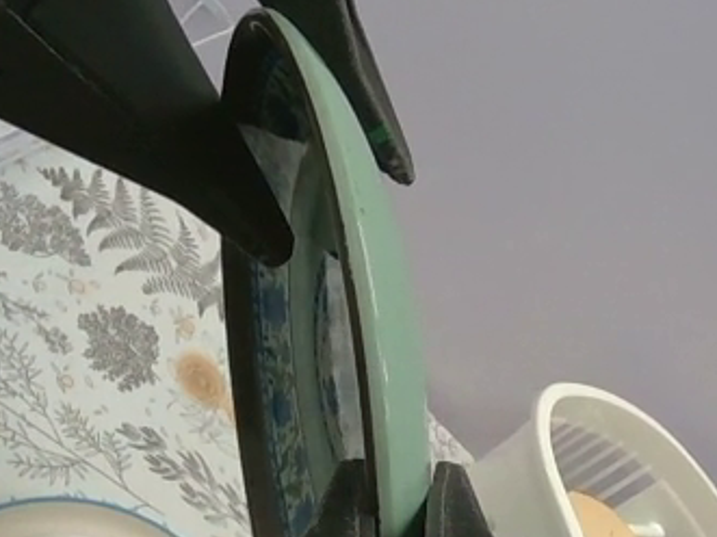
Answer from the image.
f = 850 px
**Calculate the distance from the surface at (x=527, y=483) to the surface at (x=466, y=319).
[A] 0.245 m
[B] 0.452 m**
A

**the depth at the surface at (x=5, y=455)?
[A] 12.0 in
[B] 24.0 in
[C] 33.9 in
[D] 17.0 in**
D

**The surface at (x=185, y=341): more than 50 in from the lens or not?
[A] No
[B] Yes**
A

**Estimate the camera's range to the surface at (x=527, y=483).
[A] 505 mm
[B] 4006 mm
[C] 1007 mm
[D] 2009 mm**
A

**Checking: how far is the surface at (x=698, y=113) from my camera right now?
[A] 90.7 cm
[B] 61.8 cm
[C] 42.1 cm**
B

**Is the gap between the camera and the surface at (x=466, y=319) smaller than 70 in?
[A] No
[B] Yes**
B

